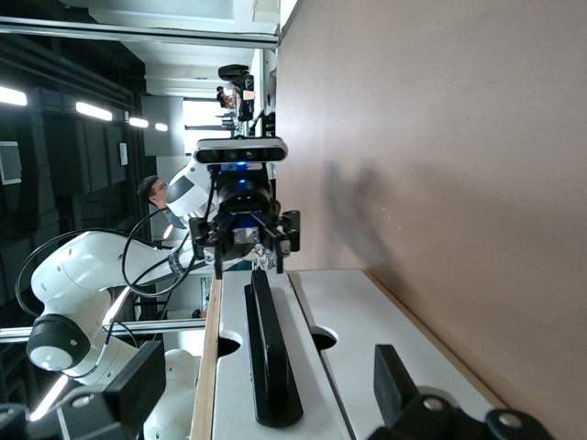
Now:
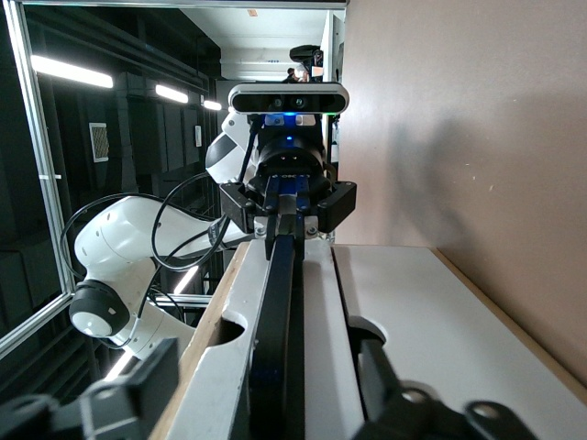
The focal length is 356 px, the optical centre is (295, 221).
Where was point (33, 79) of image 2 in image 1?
out of view
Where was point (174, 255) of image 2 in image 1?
[137, 283]
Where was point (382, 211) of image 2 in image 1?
[320, 234]
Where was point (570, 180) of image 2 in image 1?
[443, 225]
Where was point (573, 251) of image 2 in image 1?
[447, 270]
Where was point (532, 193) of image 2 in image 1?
[424, 232]
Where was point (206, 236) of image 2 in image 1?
[166, 263]
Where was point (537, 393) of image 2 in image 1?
[428, 359]
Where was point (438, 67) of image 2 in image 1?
[360, 127]
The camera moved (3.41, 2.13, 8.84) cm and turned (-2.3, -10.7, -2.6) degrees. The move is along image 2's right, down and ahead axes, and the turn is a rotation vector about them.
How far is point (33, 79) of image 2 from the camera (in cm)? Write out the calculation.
In image 1: out of view, so can't triangulate
Depth by eye ≈ 127.4 cm
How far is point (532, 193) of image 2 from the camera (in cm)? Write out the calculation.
In image 1: (424, 232)
Lens distortion: small
Corrected for the turn = (424, 232) rotated by (2.3, 10.7, 2.6) degrees = (505, 226)
Parallax in y = 226 - 193 = 33 px
Pixels from centre = 226 - 221 = 5 px
Depth = (focal length × move down - pixels from centre × move ahead) / parallax = (356 × 2.13 - 5 × 8.84) / 33 = (758.28 - 44.2) / 33 = 714.08 / 33 = 21.6 cm
